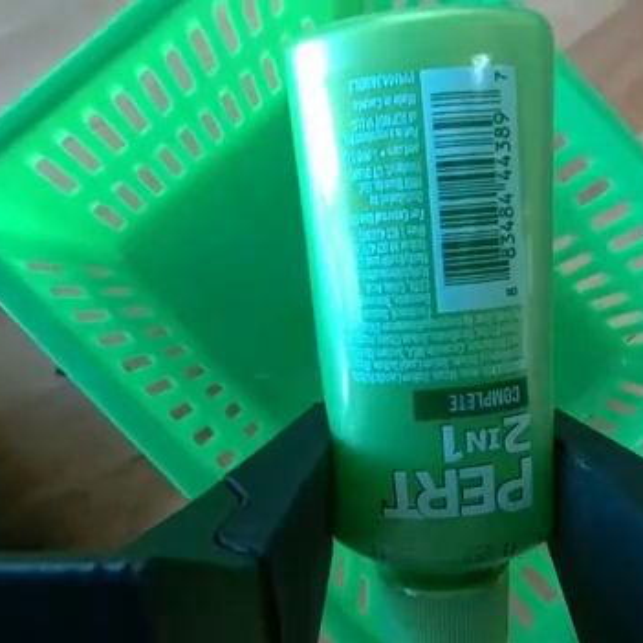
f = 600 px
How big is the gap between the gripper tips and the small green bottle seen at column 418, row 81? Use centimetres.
Approximately 6.3 centimetres
